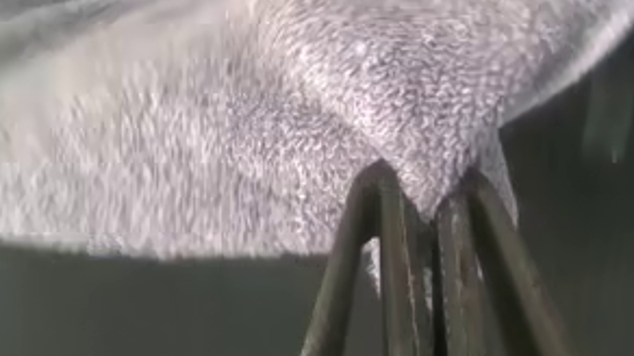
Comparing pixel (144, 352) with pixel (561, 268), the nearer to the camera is pixel (561, 268).
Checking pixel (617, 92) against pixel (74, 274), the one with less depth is pixel (617, 92).
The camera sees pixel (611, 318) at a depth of 24.3 centimeters.
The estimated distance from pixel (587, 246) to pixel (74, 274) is 22.6 centimeters.
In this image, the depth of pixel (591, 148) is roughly 23.2 centimeters.
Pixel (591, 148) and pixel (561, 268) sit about 4.4 centimeters from each other.
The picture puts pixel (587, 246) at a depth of 24.0 centimeters.
